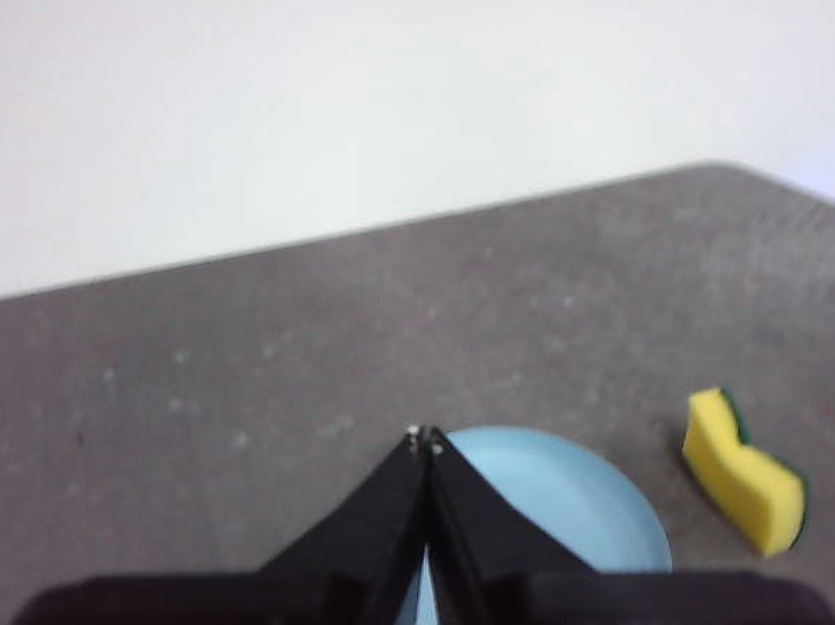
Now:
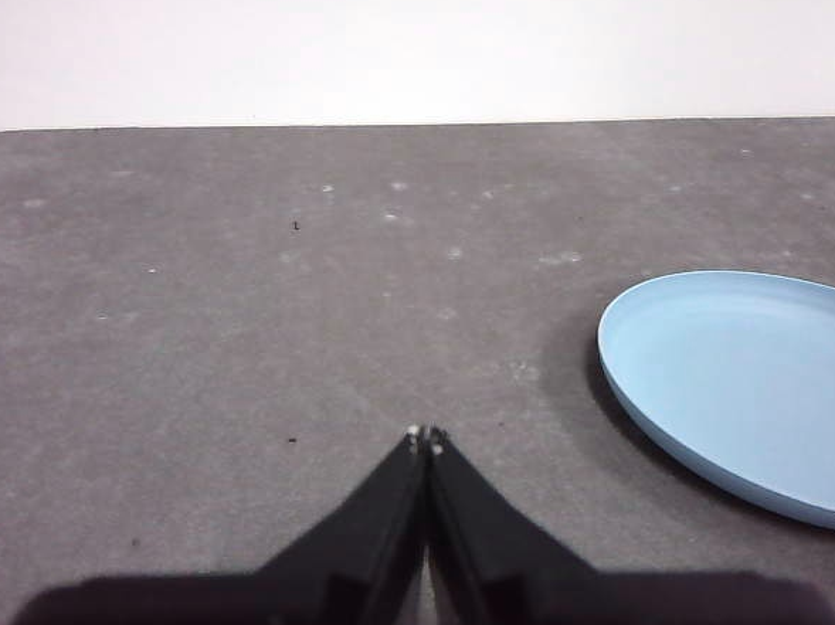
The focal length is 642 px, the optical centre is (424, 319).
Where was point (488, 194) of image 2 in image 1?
[269, 352]
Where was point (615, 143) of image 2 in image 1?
[381, 260]
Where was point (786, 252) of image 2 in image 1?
[515, 376]
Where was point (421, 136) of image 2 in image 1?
[200, 279]
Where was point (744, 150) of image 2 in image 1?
[487, 251]
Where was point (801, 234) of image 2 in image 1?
[527, 351]
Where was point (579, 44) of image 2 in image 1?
[334, 171]
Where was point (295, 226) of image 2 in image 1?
[80, 438]
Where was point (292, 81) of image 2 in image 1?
[54, 246]
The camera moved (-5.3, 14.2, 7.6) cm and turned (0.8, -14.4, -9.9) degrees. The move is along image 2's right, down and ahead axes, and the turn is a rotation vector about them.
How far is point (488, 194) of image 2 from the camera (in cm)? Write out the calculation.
Same point in image 1: (269, 352)
Lens distortion: small
Corrected for the turn = (269, 352) rotated by (-0.8, 14.4, 9.9) degrees = (428, 347)
Disparity in y = 347 - 194 = 153 px
Pixels from centre = 347 - 319 = 28 px
Depth = (focal length × move down - pixels from centre × move ahead) / disparity = (642 × 14.2 - 28 × 7.6) / 153 = (9116.4 - 212.8) / 153 = 8903.6 / 153 = 58.2 cm
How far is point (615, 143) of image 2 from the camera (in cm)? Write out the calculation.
Same point in image 1: (381, 260)
Lens distortion: small
Corrected for the turn = (381, 260) rotated by (-0.8, 14.4, 9.9) degrees = (553, 276)
Disparity in y = 276 - 143 = 133 px
Pixels from centre = 276 - 319 = -43 px
Depth = (focal length × move down - pixels from centre × move ahead) / disparity = (642 × 14.2 - (-43) × 7.6) / 133 = (9116.4 - (-326.8)) / 133 = 9443.2 / 133 = 71.0 cm
